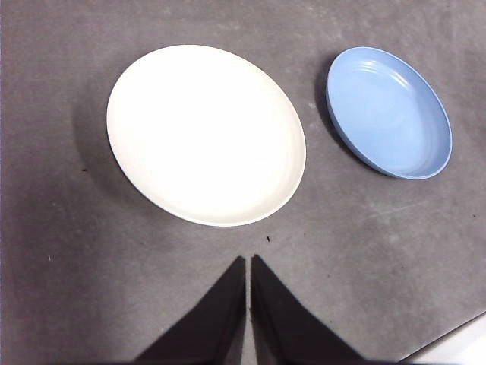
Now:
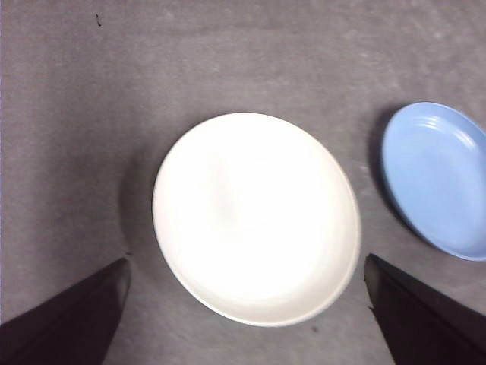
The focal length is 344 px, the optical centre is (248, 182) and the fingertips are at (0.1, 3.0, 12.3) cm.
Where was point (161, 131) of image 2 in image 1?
[113, 63]
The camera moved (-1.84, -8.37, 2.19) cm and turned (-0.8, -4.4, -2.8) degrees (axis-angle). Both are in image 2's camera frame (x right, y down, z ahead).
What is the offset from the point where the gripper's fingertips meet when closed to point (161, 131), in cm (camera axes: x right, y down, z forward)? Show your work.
In image 1: (113, 63)
Lens distortion: small
Without the rotation = (113, 63) rotated by (0.8, 4.4, 2.8) degrees = (148, 55)
Shift in y = 55 - 131 = -76 px
Pixels from centre = 55 - 182 = -127 px
Depth = (focal length · move down - pixels from centre · move ahead) / shift = (344 · (-8.37) - (-127) · 2.19) / (-76) = (-2879.28 - (-278.13)) / (-76) = -2601.15 / (-76) = 34.2 cm
Right of the camera = (x - centre x) · depth / focal length = (161 - 248) · 34.2 / 344 = -8.6 cm
Down from the camera = (y - centre y) · depth / focal length = (131 - 182) · 34.2 / 344 = -5.1 cm
From the fingertips = (right, down, depth) - fingertips = (-8.6, -5.1, 34.2) - (0.1, 3.0, 12.3) = (-8.7, -8.1, 21.9) cm
Is that point where the fingertips would close? no
